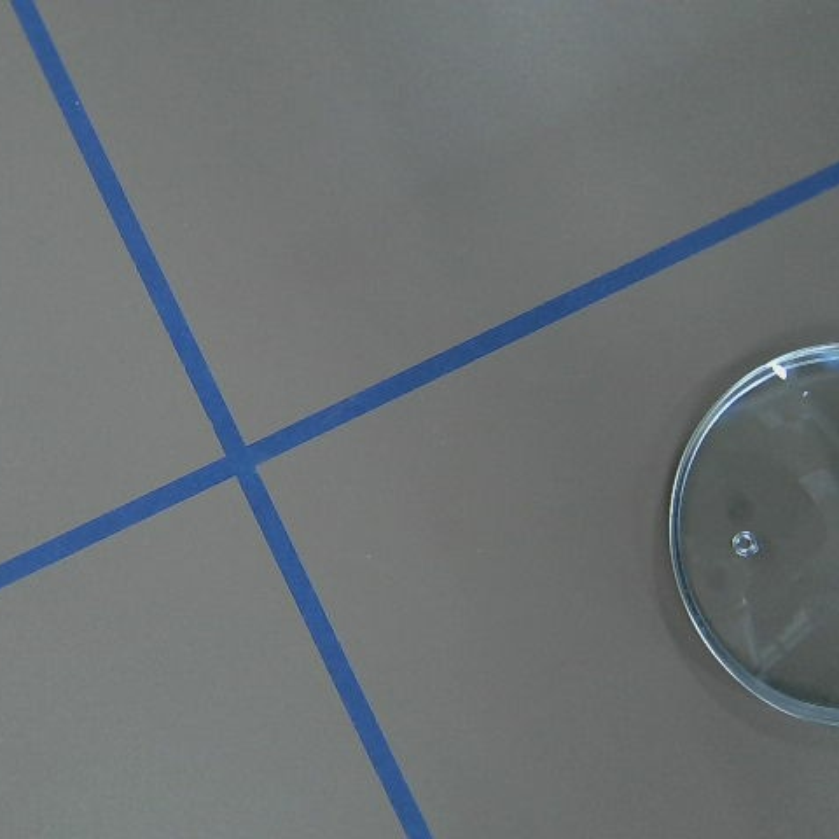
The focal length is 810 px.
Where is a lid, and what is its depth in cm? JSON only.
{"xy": [785, 479], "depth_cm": 37.3}
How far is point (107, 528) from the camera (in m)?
0.364
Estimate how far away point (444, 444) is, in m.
0.371
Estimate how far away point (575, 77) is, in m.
0.383
